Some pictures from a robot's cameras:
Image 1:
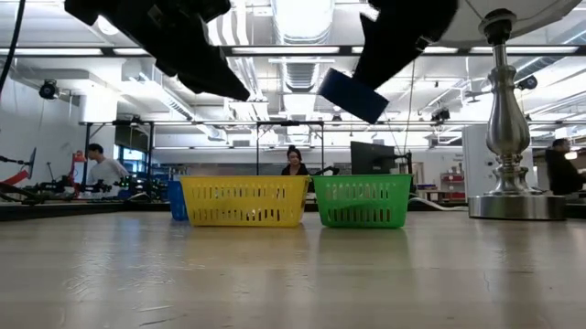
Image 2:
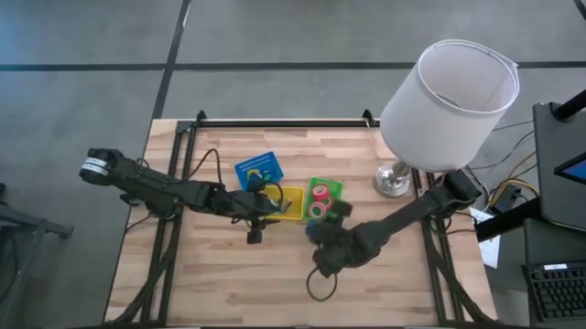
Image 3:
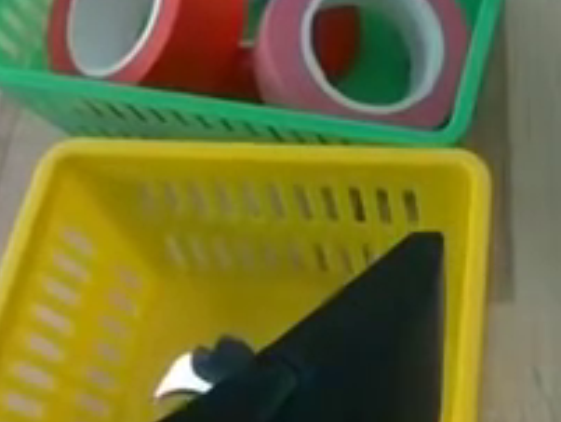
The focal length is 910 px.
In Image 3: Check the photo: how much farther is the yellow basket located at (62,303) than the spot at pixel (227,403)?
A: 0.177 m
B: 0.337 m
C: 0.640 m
A
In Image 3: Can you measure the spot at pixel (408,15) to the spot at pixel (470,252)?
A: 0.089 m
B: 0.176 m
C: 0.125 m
A
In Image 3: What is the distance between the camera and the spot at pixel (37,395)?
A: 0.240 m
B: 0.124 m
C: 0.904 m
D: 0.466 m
A
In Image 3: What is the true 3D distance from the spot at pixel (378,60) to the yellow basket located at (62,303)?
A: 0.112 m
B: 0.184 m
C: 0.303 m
A
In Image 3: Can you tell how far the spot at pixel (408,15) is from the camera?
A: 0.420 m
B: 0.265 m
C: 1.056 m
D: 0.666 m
B
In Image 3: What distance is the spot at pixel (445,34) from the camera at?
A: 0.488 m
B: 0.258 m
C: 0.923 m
B
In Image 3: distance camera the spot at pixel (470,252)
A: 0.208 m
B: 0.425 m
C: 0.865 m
A
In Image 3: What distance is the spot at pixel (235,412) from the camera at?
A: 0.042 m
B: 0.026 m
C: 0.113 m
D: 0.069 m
D
